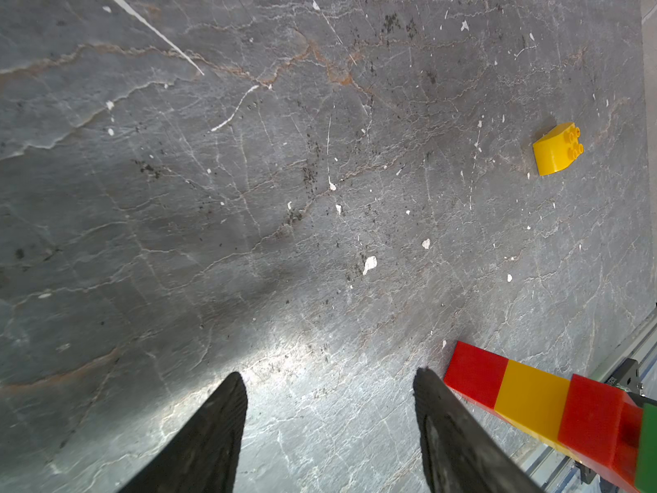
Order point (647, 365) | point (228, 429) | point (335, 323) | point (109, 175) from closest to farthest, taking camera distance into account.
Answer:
point (228, 429) → point (109, 175) → point (335, 323) → point (647, 365)

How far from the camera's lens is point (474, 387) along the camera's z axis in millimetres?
186

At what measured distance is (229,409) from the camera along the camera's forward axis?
0.278ft

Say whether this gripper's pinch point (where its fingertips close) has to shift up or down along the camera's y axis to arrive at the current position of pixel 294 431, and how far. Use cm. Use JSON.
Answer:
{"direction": "down", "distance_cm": 4.3}

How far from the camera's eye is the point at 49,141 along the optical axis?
0.321ft

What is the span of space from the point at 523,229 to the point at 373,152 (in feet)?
0.601

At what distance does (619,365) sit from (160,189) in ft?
1.872

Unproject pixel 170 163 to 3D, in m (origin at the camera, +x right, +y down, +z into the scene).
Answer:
(-0.067, -0.033, 0.116)

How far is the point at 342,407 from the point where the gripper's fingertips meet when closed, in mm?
76

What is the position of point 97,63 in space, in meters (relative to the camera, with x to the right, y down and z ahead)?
(-0.088, -0.065, 0.103)

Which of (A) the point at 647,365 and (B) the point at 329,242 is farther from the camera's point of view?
(A) the point at 647,365

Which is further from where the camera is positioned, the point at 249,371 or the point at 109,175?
the point at 249,371

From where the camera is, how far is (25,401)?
98 mm

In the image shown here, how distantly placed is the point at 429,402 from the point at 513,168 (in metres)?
0.241

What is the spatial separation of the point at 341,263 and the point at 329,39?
11.9cm

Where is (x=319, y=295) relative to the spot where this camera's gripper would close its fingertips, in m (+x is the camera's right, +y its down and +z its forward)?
(-0.006, -0.022, 0.055)

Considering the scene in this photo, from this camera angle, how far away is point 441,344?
20.3 centimetres

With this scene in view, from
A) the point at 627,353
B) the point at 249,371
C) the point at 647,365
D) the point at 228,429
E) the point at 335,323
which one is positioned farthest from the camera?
the point at 647,365

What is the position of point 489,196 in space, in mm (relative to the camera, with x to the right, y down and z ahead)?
(136, -39, 230)

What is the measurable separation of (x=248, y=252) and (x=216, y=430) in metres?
0.073

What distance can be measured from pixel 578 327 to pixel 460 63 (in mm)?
310

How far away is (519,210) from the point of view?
254 mm

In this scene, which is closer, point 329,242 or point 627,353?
point 329,242

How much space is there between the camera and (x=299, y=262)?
14.6 centimetres

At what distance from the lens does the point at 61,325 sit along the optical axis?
0.333ft

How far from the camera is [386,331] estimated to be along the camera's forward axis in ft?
0.580

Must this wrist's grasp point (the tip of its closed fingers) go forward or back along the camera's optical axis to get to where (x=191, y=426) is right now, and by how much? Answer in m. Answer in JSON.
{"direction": "back", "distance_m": 0.025}
